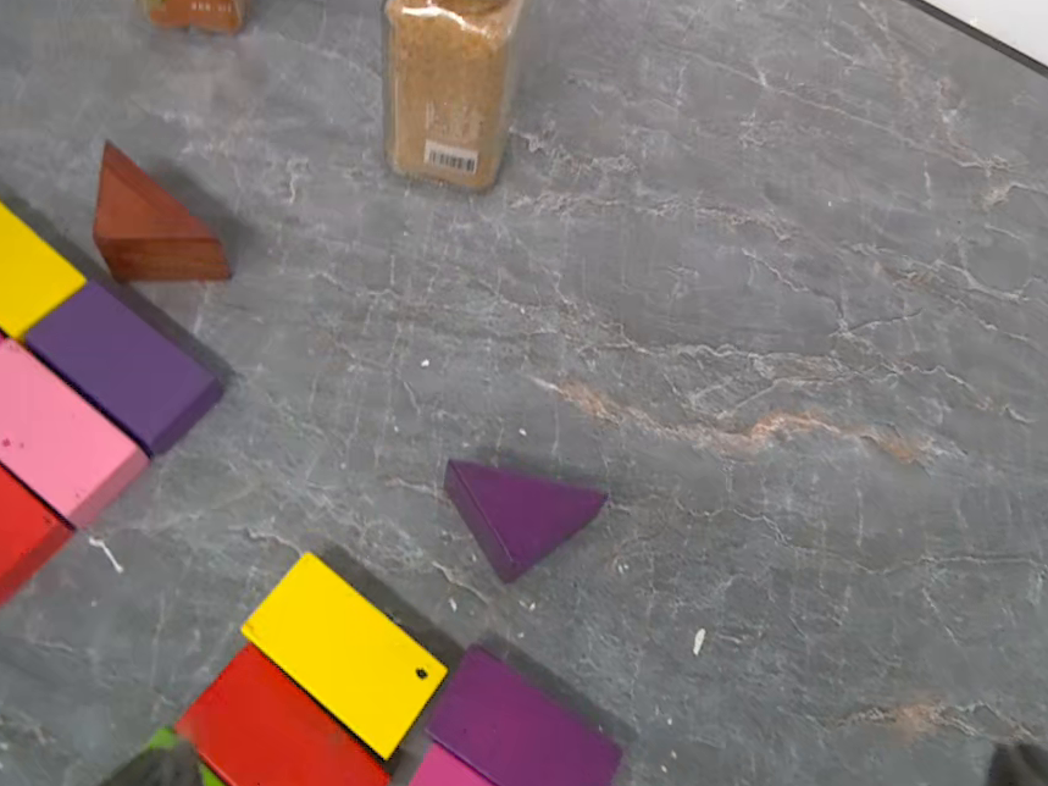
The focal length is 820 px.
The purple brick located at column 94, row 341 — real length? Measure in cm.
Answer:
About 6.4 centimeters
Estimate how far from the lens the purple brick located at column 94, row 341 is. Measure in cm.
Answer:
About 29.0 centimeters
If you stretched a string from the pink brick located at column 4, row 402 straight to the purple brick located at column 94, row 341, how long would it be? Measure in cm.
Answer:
About 3.2 centimeters
